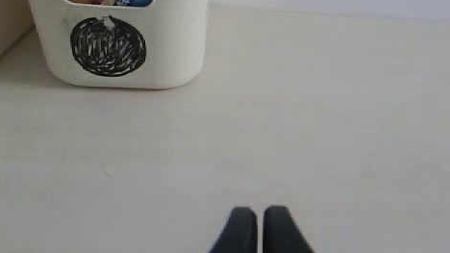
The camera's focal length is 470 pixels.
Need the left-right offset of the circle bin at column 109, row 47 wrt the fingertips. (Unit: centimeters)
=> 14.1 centimeters to the left.
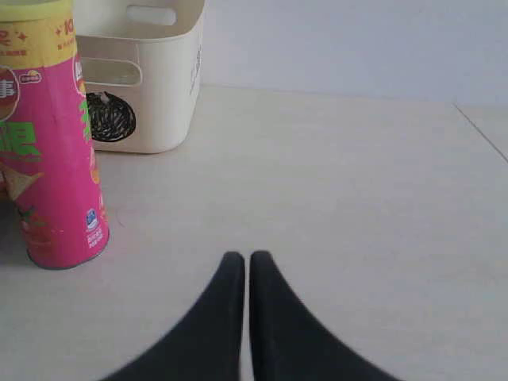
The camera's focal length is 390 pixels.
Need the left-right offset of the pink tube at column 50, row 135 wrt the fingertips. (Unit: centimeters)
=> 13.0 centimeters to the left.
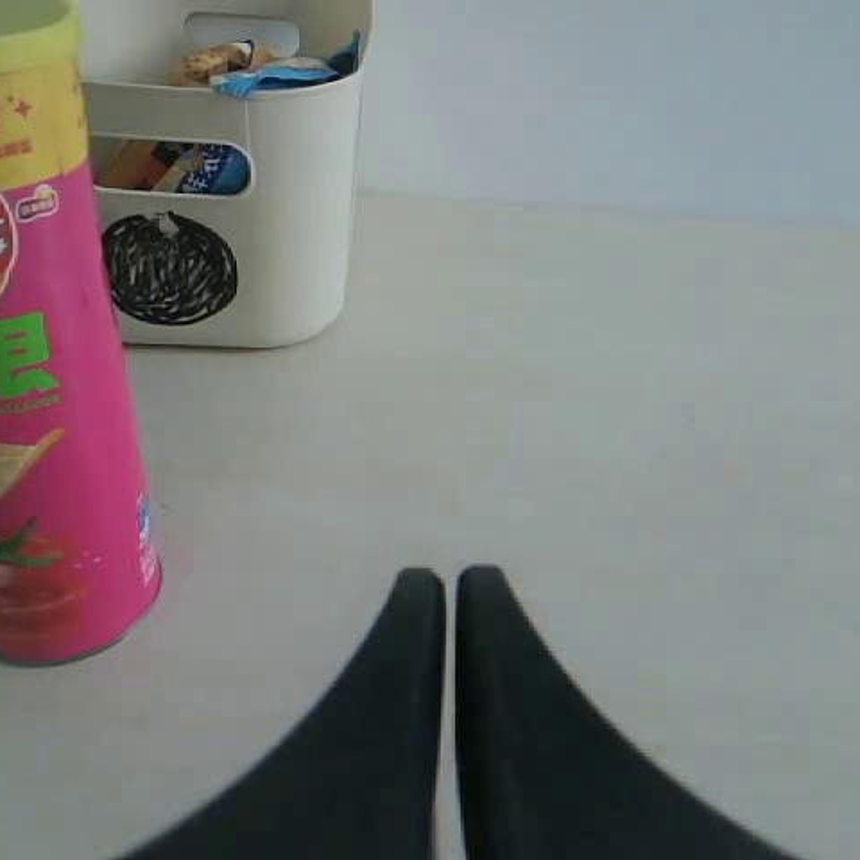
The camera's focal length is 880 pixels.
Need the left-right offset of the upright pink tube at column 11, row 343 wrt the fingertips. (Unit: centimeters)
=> 12.0 centimeters to the left.
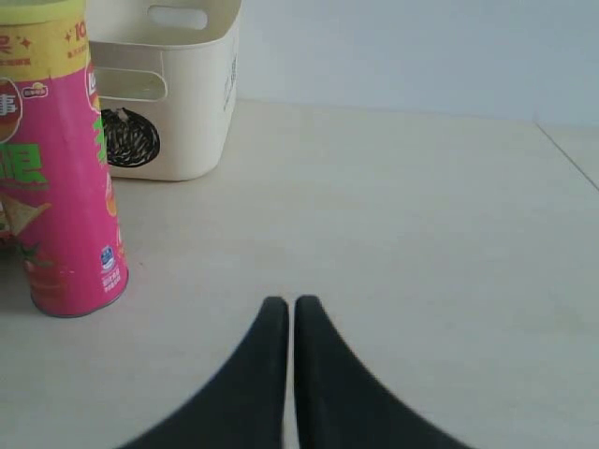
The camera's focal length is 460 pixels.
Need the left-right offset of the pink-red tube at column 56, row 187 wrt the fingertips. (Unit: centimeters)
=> 13.6 centimeters to the left.
